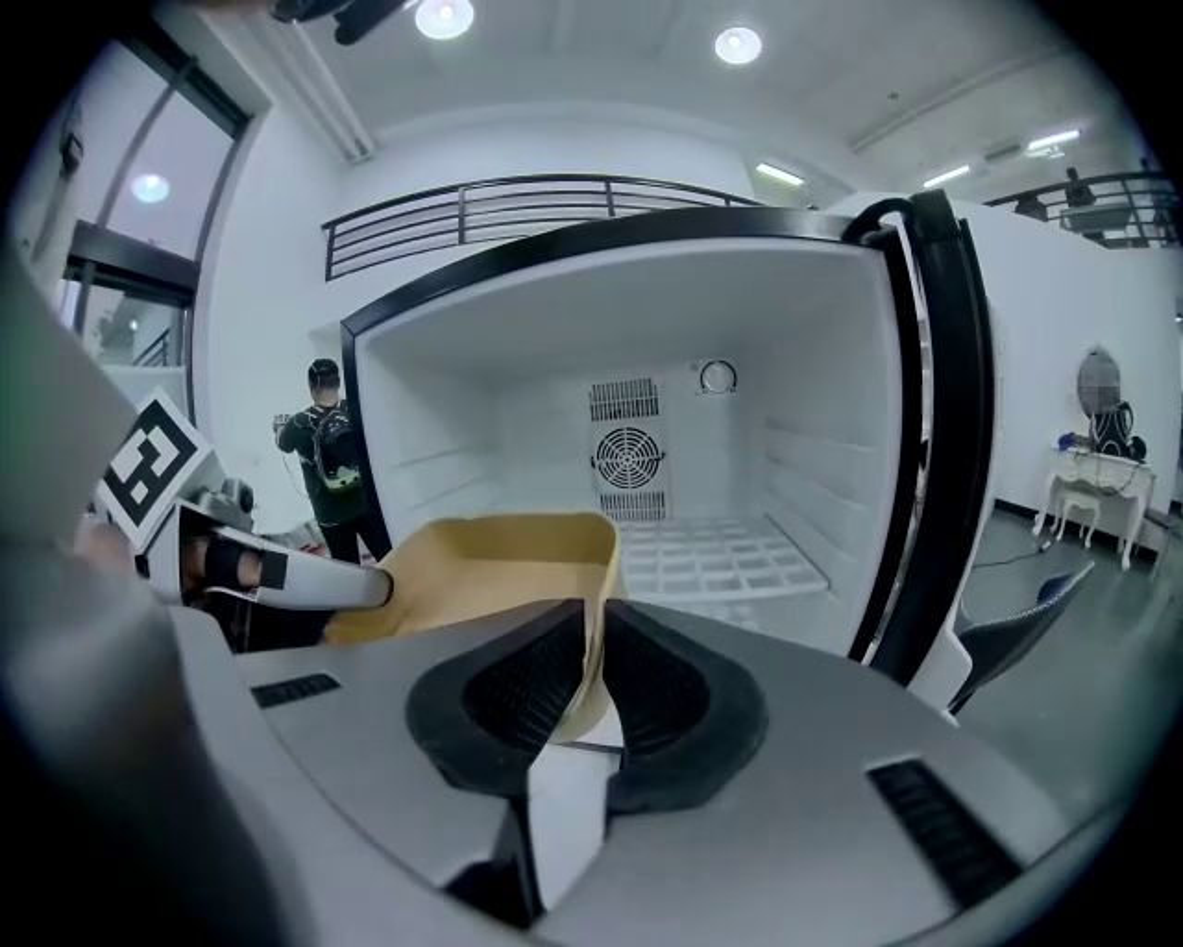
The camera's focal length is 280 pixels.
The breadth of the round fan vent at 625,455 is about 8.1 centimetres.
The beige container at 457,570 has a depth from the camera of 18.3 centimetres.
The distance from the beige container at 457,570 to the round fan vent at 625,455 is 23.5 centimetres.
